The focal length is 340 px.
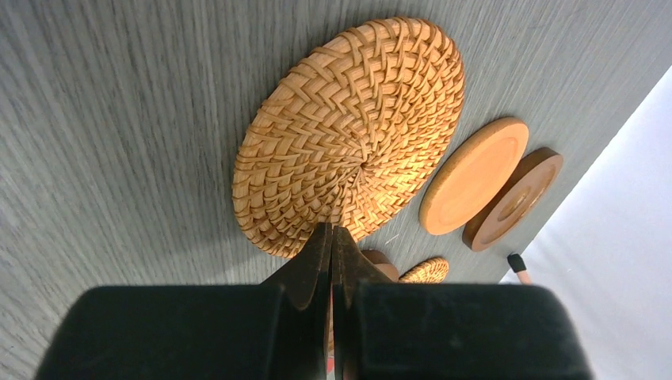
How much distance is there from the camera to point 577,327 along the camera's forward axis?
54.4 cm

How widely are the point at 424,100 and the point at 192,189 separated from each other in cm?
8.9

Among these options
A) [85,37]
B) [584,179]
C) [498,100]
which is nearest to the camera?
[85,37]

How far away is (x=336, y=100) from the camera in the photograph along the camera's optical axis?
10.5cm

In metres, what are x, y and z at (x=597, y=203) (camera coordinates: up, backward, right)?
(-0.017, -0.462, 0.358)

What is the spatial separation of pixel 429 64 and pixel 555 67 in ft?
0.414

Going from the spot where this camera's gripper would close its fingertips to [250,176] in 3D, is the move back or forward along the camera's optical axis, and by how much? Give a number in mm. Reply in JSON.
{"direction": "back", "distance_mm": 46}

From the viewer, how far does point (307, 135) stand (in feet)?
0.349

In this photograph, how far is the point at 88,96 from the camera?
0.241ft

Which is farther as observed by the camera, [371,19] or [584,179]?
[584,179]

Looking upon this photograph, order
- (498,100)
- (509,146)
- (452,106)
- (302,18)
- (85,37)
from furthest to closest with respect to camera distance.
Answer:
(509,146) > (498,100) > (452,106) > (302,18) > (85,37)

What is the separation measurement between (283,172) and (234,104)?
0.026m

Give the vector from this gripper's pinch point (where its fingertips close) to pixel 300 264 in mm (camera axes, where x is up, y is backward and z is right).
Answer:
(-3, 51, -7)

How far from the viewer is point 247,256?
141 millimetres

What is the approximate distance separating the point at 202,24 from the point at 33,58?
0.107ft

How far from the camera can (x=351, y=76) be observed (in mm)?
102

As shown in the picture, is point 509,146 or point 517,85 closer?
point 517,85

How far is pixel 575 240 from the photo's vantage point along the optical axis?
19.72 inches

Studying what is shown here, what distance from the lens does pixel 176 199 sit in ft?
0.337

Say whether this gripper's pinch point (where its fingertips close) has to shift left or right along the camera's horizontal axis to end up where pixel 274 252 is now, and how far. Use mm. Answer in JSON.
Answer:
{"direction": "left", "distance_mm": 21}

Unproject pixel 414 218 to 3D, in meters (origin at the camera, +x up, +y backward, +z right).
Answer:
(-0.017, -0.214, 0.049)

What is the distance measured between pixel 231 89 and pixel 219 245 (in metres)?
0.061

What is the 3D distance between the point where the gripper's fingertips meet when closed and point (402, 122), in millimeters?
56

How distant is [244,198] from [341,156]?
3.7 centimetres

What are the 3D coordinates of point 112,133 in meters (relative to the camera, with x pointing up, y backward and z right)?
(0.014, -0.081, -0.053)

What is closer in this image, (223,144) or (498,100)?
(223,144)

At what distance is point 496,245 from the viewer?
0.404 m
